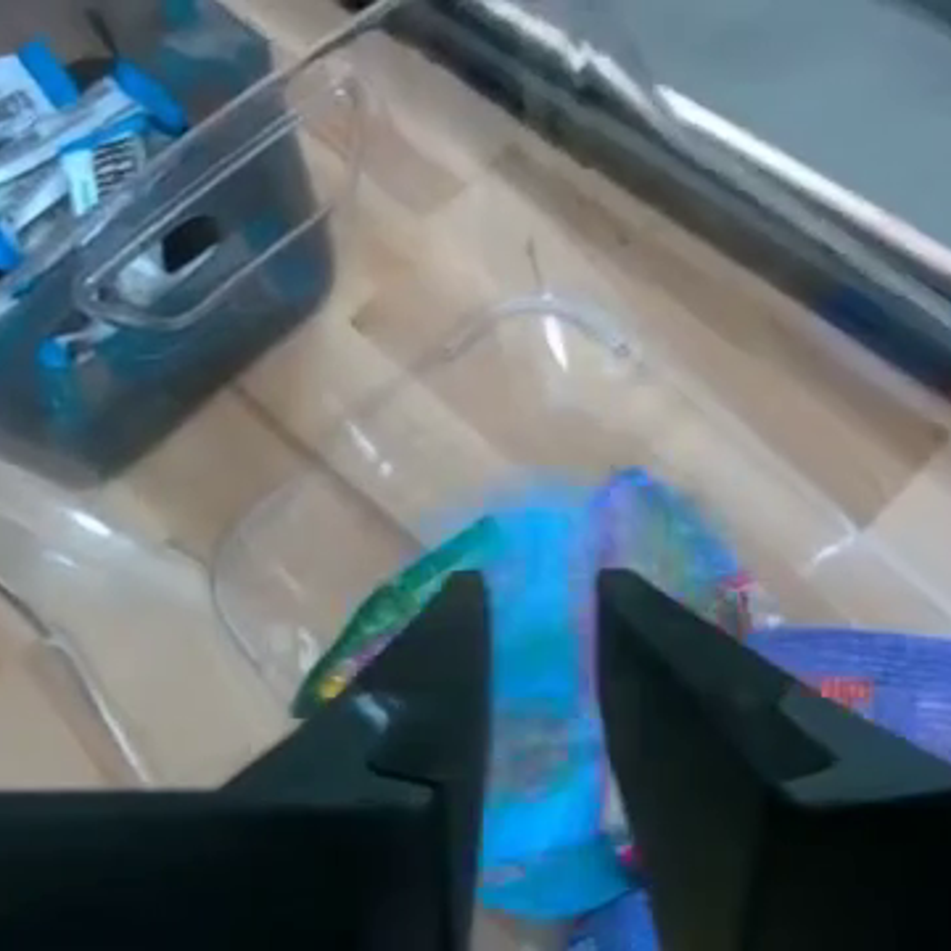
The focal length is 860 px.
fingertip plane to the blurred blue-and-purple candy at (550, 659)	8.2 cm.
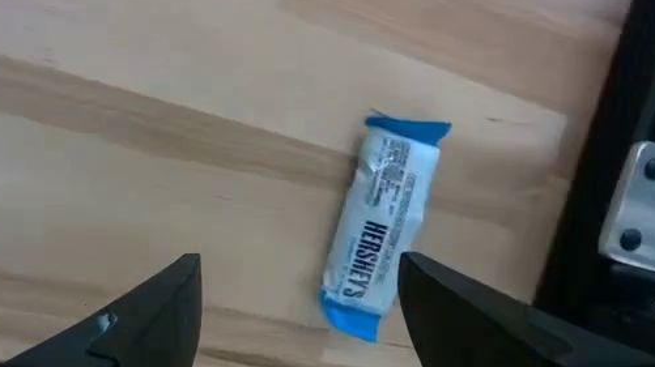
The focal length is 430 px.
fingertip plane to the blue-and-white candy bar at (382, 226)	5.6 cm.
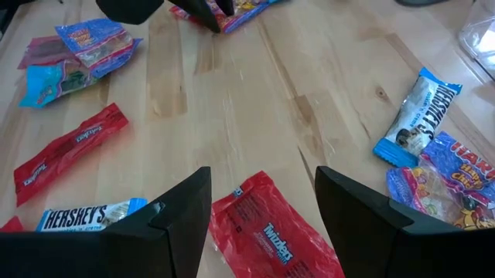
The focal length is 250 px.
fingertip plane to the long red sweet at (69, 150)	11.3 cm.
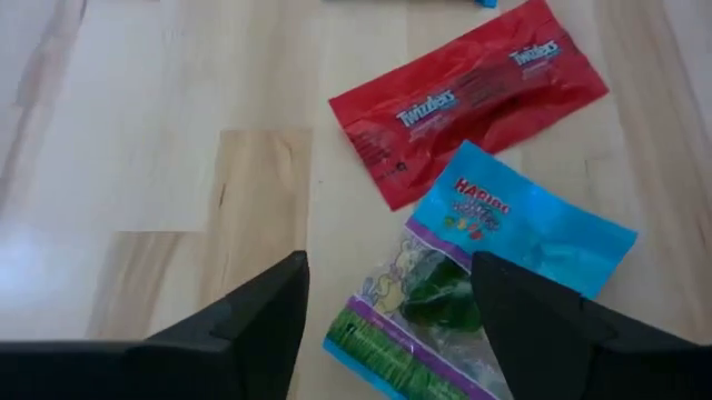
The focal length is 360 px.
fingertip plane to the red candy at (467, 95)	6.3 cm.
